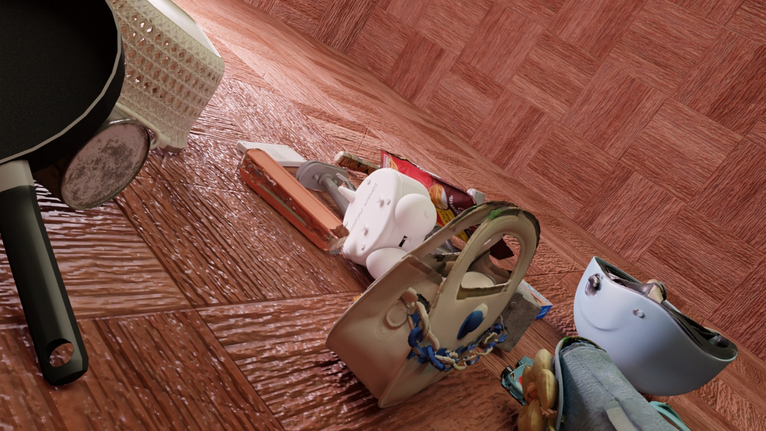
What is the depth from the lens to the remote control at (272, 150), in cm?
86.1
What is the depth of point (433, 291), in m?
0.444
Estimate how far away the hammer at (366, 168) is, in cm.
109.8
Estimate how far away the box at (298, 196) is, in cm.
70.1
